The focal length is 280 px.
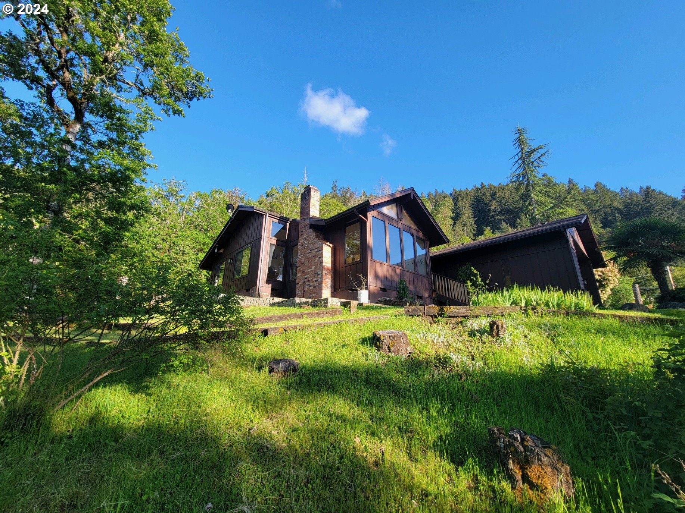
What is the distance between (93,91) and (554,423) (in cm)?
1690

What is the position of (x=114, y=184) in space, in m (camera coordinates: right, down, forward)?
(-9.54, -3.02, 11.66)

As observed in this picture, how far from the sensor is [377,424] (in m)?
2.45

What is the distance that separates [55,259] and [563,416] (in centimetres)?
486

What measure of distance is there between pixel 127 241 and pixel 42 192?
569cm

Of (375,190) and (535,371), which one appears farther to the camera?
(375,190)

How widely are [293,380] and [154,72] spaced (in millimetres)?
15947

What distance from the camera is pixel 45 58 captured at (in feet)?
34.6

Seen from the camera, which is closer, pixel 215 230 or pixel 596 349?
pixel 596 349

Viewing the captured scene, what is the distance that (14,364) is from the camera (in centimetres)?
232

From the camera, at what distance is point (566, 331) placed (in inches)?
172

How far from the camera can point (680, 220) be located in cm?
3162

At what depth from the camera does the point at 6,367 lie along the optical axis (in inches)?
88.7

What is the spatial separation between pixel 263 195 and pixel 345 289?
32076 millimetres

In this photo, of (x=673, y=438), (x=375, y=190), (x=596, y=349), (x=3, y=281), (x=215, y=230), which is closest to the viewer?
(x=673, y=438)

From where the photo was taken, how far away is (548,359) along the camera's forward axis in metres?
3.38

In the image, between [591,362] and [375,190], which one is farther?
[375,190]

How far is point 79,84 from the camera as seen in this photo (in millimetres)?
11125

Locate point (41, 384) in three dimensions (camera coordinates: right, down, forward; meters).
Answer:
(-2.75, 1.17, 2.55)

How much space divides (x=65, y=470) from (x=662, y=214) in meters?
58.4

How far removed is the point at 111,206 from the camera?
11.7 meters

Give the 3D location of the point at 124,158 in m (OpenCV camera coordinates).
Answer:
(-9.19, -4.12, 11.74)

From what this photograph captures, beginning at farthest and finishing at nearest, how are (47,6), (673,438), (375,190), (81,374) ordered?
(375,190)
(47,6)
(81,374)
(673,438)
